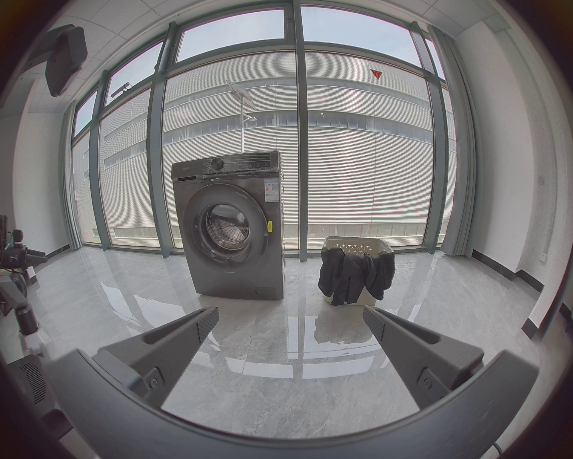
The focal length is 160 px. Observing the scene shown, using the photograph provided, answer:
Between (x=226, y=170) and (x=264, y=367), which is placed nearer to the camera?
(x=264, y=367)

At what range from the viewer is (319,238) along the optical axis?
1478 mm

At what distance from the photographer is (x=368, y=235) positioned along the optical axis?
4.809 feet

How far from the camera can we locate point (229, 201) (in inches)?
28.31

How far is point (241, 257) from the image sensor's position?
81.0cm

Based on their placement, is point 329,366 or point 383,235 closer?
point 329,366

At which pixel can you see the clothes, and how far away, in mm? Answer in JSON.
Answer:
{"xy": [354, 274], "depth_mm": 704}

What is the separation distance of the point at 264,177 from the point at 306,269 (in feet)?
2.788

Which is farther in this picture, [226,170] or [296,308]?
[296,308]

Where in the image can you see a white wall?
(507, 150)

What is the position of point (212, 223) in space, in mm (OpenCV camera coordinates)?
(-402, -30, 784)

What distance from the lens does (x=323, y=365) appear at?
503mm

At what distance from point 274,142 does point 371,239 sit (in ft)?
3.553

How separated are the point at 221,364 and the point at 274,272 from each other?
519mm

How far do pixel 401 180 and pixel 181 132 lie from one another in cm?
224.1

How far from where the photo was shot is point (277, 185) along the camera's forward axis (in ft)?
2.293

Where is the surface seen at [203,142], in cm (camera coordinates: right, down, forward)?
(-78.3, -81.2, 123.2)

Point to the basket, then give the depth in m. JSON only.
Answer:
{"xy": [356, 245], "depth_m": 0.960}

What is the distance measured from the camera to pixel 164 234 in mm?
1408

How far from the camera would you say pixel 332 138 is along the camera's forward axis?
1200 millimetres
